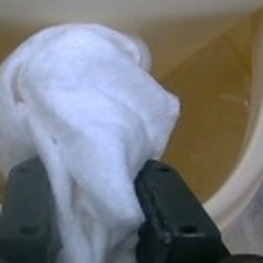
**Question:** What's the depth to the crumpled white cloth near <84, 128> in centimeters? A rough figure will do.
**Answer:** 9 cm

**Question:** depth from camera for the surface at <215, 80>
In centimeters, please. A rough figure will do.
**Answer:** 17 cm

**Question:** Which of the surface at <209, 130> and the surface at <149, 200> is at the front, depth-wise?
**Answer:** the surface at <149, 200>

